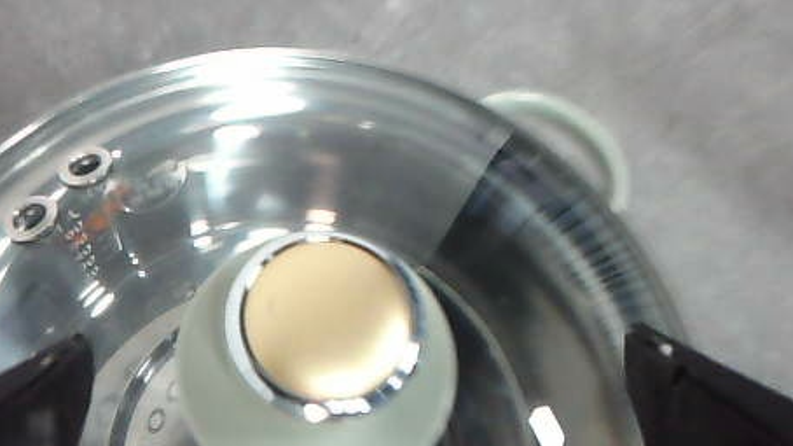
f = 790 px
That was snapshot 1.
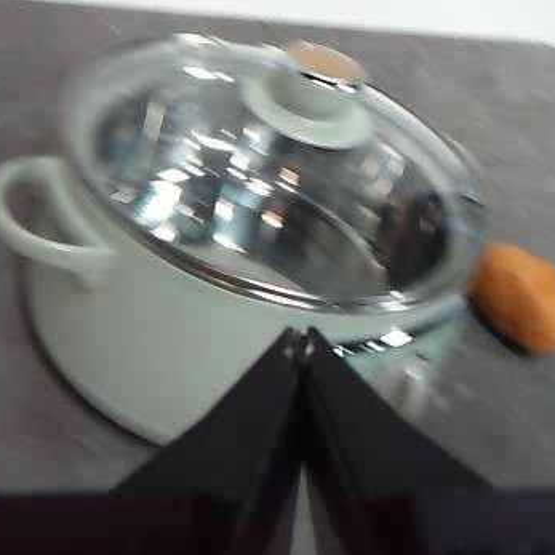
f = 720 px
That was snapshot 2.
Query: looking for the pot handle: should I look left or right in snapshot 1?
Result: Right
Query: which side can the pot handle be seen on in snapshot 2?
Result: Left
